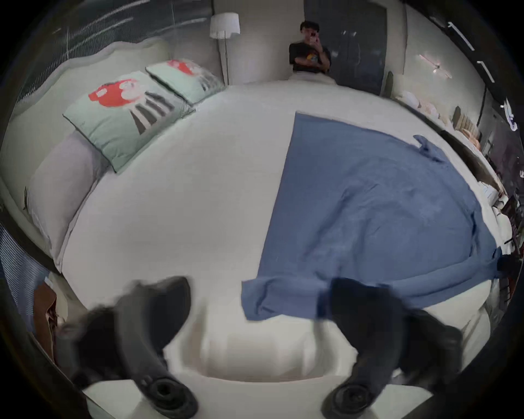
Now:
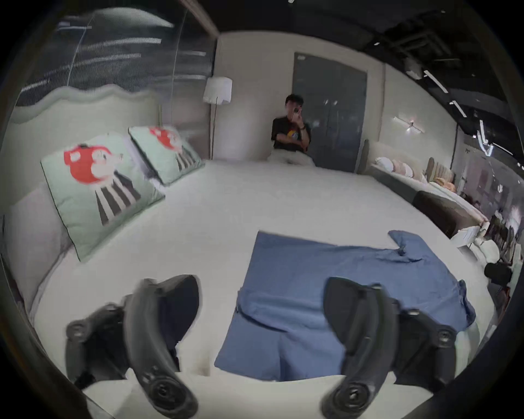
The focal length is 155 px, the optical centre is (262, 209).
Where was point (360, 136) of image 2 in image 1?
[383, 68]
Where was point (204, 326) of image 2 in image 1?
[261, 169]
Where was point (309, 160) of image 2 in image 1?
[332, 80]
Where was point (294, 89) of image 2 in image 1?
[308, 17]
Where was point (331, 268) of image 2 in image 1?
[365, 139]
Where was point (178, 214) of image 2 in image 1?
[214, 115]
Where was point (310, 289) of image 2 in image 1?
[350, 147]
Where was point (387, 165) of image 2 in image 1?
[413, 100]
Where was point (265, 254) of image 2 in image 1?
[305, 126]
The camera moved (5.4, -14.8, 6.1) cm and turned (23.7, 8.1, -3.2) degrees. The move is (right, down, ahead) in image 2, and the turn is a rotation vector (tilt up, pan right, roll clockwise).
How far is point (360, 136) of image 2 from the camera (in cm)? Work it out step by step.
In image 1: (383, 68)
Lens distortion: too large to triangulate
Depth by eye ≈ 238.2 cm
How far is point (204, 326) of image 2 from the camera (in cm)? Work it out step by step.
In image 1: (261, 169)
Lens distortion: too large to triangulate
Depth by eye ≈ 18.8 cm
